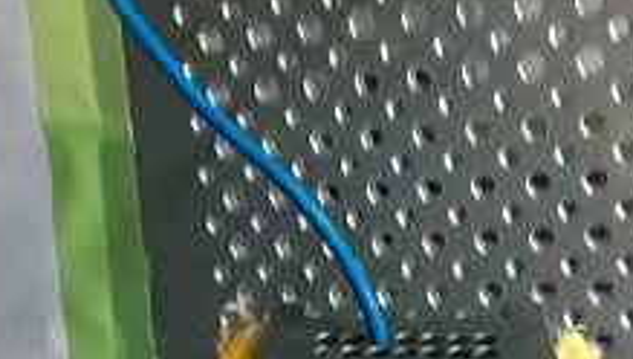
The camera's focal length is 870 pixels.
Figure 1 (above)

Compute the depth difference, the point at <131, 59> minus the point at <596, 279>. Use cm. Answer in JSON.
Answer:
{"value_cm": 4.8}
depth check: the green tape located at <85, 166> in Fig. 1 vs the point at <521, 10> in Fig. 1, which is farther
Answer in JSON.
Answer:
{"value": "green tape located at <85, 166> in Fig. 1"}
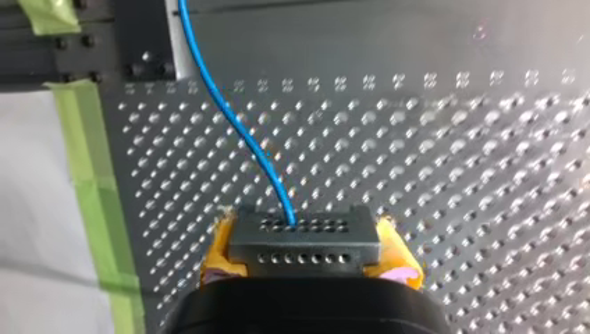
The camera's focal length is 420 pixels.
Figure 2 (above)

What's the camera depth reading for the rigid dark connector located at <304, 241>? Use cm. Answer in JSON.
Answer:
{"value_cm": 11.7}
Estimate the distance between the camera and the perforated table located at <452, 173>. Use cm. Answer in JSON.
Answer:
{"value_cm": 29.1}
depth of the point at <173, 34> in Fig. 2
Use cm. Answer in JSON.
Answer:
{"value_cm": 32.1}
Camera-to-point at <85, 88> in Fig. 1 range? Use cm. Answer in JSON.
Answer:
{"value_cm": 36.3}
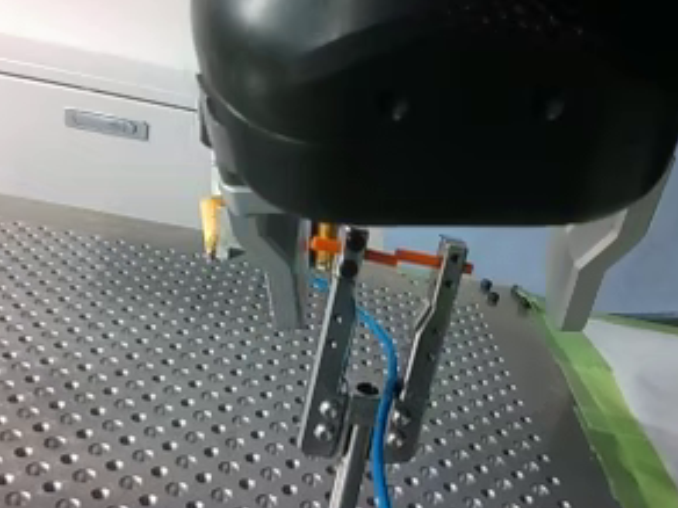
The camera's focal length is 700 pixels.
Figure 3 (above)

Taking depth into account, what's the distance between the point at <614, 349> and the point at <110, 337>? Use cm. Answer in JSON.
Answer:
{"value_cm": 39.2}
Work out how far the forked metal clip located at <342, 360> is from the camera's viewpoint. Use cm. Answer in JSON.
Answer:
{"value_cm": 17.9}
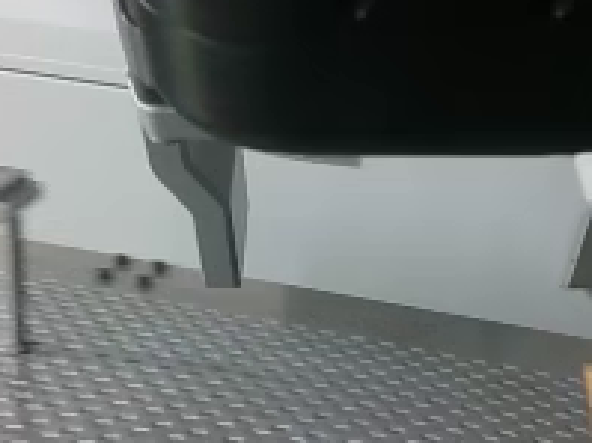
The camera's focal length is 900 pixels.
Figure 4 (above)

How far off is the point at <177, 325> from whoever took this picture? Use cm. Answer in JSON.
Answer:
{"value_cm": 59.5}
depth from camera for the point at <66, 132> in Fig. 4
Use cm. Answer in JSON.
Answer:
{"value_cm": 118.0}
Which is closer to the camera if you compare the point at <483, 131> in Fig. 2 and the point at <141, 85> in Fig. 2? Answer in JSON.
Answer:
{"value": "point at <483, 131> in Fig. 2"}
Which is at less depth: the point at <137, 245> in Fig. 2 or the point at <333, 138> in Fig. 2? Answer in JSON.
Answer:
{"value": "point at <333, 138> in Fig. 2"}
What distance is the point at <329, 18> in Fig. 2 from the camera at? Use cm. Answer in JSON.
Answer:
{"value_cm": 28.4}
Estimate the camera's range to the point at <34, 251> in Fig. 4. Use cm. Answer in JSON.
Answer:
{"value_cm": 68.9}
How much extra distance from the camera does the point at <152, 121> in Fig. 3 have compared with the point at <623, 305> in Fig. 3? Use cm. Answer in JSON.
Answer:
{"value_cm": 40.0}
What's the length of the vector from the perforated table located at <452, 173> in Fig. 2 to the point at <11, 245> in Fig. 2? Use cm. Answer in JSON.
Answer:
{"value_cm": 46.7}
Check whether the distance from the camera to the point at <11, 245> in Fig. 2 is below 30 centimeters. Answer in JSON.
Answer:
{"value": false}
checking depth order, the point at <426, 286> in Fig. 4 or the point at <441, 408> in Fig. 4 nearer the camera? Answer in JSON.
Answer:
{"value": "point at <441, 408> in Fig. 4"}
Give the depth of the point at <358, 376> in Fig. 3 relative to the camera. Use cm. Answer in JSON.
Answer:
{"value_cm": 44.2}
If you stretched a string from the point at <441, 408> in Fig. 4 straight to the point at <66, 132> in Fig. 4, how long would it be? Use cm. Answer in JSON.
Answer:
{"value_cm": 79.3}
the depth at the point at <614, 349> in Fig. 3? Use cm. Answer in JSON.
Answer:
{"value_cm": 57.2}
